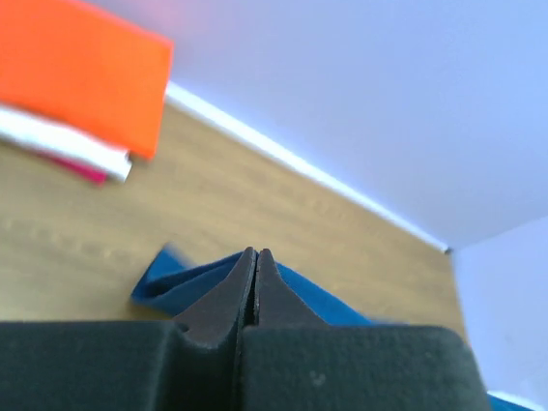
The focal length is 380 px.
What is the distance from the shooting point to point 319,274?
0.70 metres

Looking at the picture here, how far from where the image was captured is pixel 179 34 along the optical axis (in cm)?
60.2

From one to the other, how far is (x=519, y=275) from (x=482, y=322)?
0.485ft

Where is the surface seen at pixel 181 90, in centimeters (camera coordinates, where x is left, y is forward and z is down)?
(16.8, 68.3, -20.8)

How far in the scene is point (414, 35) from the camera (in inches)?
22.72

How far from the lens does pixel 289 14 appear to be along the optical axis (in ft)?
1.85

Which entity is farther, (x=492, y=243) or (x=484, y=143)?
(x=492, y=243)

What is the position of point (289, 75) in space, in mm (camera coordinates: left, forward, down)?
(-26, 650, -222)

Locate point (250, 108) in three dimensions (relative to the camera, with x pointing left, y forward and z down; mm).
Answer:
(44, 714, -182)

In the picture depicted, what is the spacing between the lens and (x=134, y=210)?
52.8cm

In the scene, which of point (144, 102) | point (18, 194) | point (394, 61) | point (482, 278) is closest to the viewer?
point (18, 194)

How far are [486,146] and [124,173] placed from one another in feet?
2.22

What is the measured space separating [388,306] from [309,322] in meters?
0.76

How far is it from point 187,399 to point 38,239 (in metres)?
0.47

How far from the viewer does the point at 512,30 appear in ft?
1.84

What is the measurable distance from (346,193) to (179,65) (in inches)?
17.62

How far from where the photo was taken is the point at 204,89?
68.4cm

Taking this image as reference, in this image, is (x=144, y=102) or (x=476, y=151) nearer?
(x=144, y=102)

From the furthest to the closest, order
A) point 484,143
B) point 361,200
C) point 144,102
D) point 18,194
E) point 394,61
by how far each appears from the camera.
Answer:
point 361,200 > point 484,143 > point 394,61 > point 144,102 > point 18,194

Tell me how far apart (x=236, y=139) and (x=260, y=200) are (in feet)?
0.43

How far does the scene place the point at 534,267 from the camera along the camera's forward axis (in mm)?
899

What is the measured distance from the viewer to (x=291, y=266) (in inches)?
26.06
